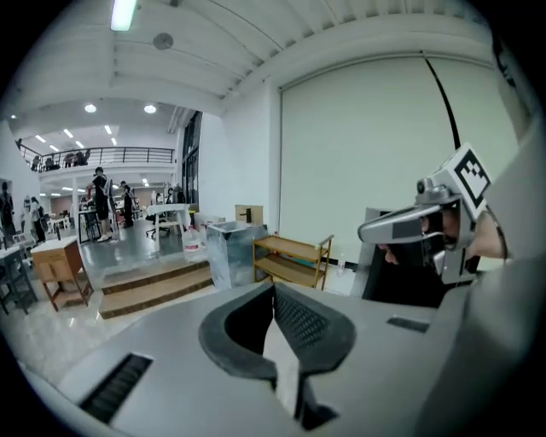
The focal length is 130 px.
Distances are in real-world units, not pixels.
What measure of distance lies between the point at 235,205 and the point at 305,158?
1.20 meters

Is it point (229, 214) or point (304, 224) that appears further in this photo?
point (229, 214)

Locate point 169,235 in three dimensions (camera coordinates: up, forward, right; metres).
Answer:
(-0.476, 2.841, -2.706)

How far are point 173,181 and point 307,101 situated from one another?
6.55 meters

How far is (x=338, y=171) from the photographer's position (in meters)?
1.11

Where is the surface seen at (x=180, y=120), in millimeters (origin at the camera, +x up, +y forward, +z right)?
(4746, 4619, -4511)

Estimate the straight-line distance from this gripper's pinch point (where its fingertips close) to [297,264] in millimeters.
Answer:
1266

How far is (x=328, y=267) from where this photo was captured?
1.24 m

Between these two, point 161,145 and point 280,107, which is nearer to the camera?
point 280,107

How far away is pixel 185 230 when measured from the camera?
2.09m

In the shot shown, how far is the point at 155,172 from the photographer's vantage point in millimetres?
4518

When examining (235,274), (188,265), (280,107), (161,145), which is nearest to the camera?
(235,274)

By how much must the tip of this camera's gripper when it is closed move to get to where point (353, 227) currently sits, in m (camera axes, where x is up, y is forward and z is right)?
(-0.036, 0.973, 0.737)

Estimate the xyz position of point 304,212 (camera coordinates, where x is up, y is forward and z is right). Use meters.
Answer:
(0.063, 1.400, 0.343)

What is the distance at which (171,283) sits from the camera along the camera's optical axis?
1338mm

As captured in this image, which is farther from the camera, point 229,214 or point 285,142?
point 229,214

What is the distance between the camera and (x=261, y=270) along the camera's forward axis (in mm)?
1457

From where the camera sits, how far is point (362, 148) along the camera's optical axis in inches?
37.04

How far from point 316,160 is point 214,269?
1701mm

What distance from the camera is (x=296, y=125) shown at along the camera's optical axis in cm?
131.7

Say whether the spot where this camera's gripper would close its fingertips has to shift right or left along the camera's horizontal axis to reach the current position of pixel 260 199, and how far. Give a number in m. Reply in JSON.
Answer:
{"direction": "left", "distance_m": 0.158}

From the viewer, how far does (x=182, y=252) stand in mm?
1943

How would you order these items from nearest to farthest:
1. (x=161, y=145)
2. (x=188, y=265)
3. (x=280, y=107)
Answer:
1. (x=280, y=107)
2. (x=188, y=265)
3. (x=161, y=145)

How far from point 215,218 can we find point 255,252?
56.86 inches

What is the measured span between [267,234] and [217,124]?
241.8cm

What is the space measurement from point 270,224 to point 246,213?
326 mm

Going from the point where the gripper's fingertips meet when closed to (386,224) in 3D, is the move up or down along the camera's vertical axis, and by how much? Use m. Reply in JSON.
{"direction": "up", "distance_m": 0.045}
